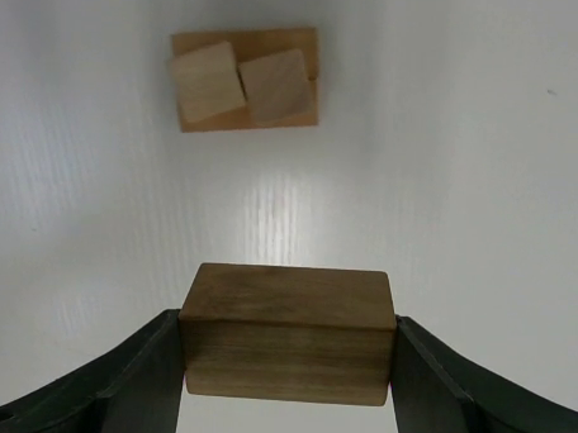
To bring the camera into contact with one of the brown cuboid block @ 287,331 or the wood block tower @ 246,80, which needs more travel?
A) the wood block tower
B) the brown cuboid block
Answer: A)
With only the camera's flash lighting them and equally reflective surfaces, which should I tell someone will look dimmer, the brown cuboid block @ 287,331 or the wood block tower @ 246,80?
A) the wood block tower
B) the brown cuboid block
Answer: A)
